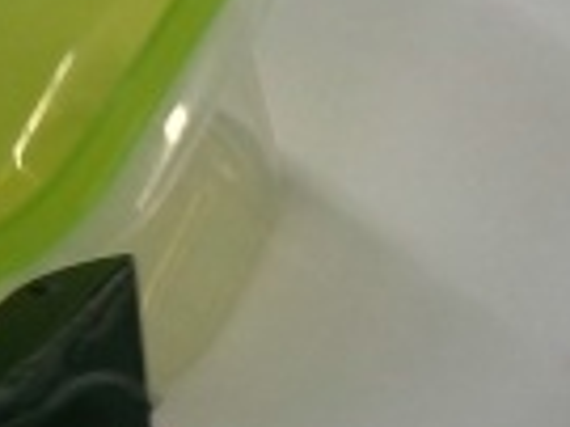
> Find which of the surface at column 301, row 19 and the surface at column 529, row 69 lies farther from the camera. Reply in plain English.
From the camera's viewpoint, the farther of the surface at column 301, row 19 and the surface at column 529, row 69 is the surface at column 301, row 19.
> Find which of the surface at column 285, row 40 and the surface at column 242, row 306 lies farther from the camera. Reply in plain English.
From the camera's viewpoint, the farther of the surface at column 285, row 40 and the surface at column 242, row 306 is the surface at column 285, row 40.
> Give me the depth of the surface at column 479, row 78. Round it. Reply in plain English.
The surface at column 479, row 78 appears at a camera distance of 18 centimetres.
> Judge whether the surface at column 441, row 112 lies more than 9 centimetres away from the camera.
yes
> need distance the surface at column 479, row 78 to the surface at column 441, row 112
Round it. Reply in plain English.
From the surface at column 479, row 78 to the surface at column 441, row 112 it is 1 centimetre.
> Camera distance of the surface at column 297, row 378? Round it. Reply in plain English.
The surface at column 297, row 378 appears at a camera distance of 16 centimetres.
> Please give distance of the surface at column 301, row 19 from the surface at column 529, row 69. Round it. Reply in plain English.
distance from the surface at column 301, row 19 to the surface at column 529, row 69 is roughly 5 centimetres
